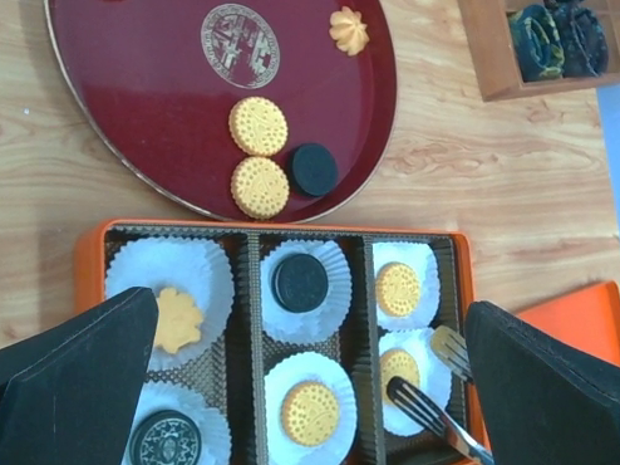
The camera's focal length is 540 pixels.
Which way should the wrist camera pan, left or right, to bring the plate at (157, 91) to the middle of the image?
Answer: Left
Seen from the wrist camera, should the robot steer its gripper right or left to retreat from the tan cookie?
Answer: Left
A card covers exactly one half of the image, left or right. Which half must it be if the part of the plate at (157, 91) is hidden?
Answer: Left
